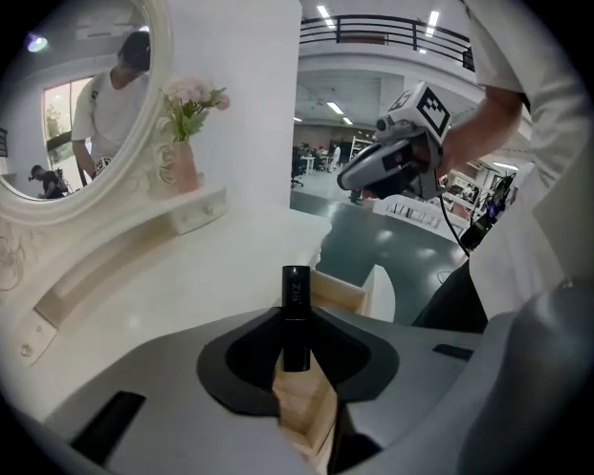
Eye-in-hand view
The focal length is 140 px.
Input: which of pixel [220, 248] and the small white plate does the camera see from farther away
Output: Not in this picture
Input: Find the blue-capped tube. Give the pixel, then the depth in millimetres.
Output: No blue-capped tube visible
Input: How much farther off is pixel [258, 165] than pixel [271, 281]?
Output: About 419 mm
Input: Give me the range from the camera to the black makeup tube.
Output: About 84 mm
